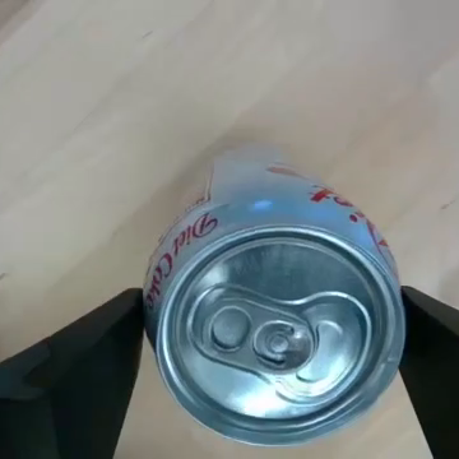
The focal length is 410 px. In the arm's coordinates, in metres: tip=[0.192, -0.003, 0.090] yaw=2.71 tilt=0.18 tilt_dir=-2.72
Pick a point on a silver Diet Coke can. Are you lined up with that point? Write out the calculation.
Silver Diet Coke can: pixel (272, 318)
Going straight down, the gripper lands at: (256, 305)
Gap right in the image ≈ 0.001 m
Gap up in the image ≈ 0.002 m
Image right, in the arm's axes = (cos(yaw), sin(yaw)) = (cos(2.71), sin(2.71)) = (-0.908, 0.418)
Image up, in the arm's axes = (-sin(yaw), cos(yaw)) = (-0.418, -0.908)
Move = gap right * image right + gap up * image up = 0.001 * (-0.908, 0.418) + 0.002 * (-0.418, -0.908) = (-0.002, -0.001) m
Target = tip + move = (0.192, -0.003) + (-0.002, -0.001) = (0.190, -0.004) m
Distance to move = sqrt((-0.002)^2 + (-0.001)^2) = 0.002 m
Lined up (within 0.02 m)? 0.002 < 0.02, so yes
